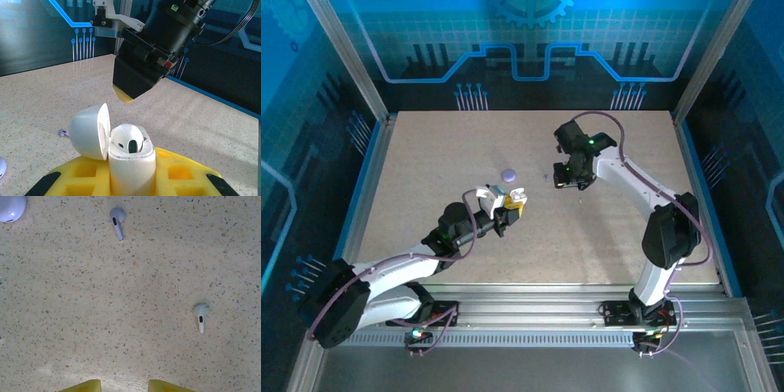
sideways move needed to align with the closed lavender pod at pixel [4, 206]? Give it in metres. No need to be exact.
0.13 meters left, roughly.

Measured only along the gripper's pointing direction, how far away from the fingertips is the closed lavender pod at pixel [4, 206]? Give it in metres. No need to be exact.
Around 0.17 meters to go.

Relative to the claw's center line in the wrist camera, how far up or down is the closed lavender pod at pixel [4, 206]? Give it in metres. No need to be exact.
Jog 0.09 meters up.

